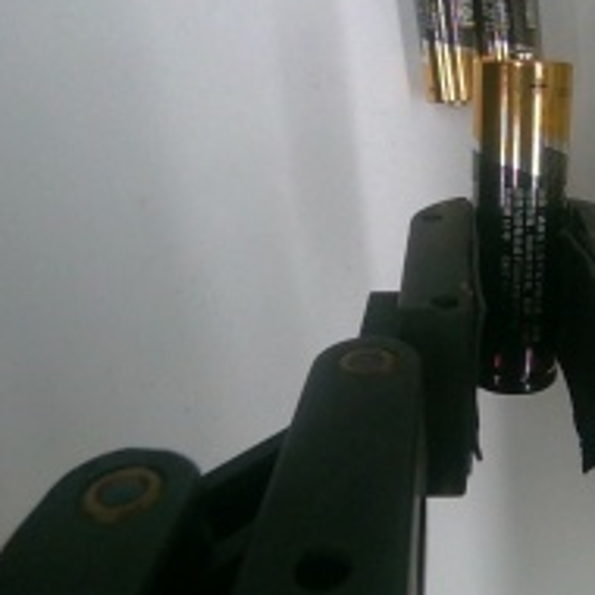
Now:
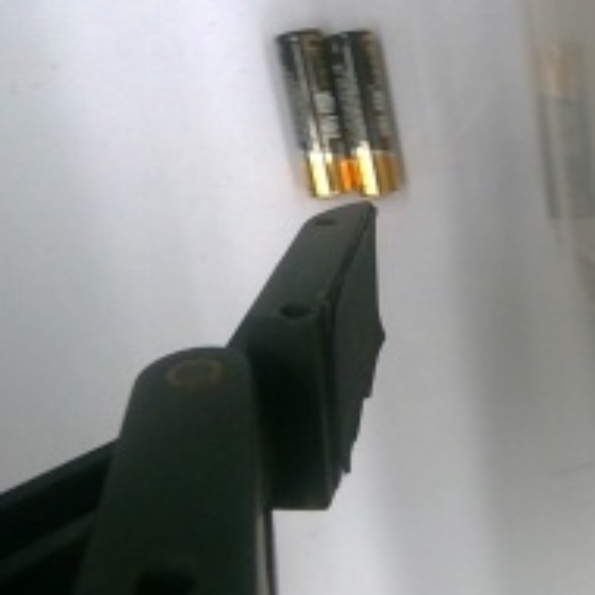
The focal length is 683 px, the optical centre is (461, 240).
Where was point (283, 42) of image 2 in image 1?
out of view
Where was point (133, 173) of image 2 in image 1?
[215, 63]
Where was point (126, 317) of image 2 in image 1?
[200, 241]
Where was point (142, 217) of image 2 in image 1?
[224, 119]
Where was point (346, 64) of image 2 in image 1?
out of view
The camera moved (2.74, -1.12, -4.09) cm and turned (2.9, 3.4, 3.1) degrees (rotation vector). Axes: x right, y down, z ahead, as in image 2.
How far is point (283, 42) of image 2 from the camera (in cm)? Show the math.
In image 1: out of view, so can't triangulate
Depth by eye ≈ 19.6 cm
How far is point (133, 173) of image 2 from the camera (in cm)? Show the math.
In image 1: (215, 63)
Lens distortion: small
With the camera's turn undone = (215, 63) rotated by (-2.9, -3.4, -3.1) degrees = (163, 110)
Disparity in y = 110 - 173 = -63 px
Pixels from centre = 110 - 240 = -130 px
Depth = (focal length * move down - pixels from centre * move ahead) / disparity = (683 * (-1.12) - (-130) * (-4.09)) / (-63) = (-764.96 - 531.7) / (-63) = -1296.66 / (-63) = 20.6 cm
